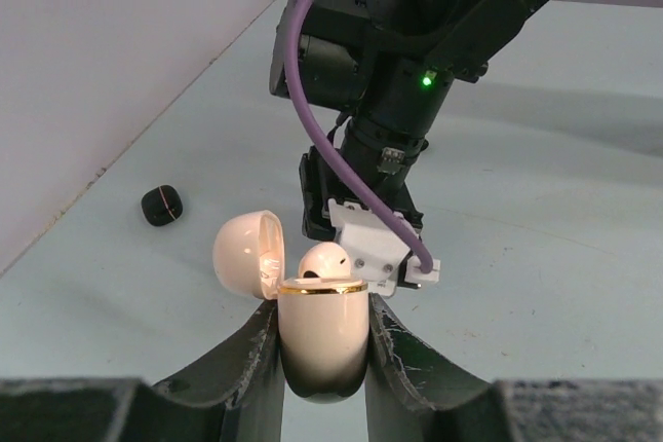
Is the lid seen at (249,242) on the left or right of the gripper as seen in the photo?
left
From the wrist camera view, how far is the earbud seen at (325,262) from the fingertips (cm)? Just the number.
2.6
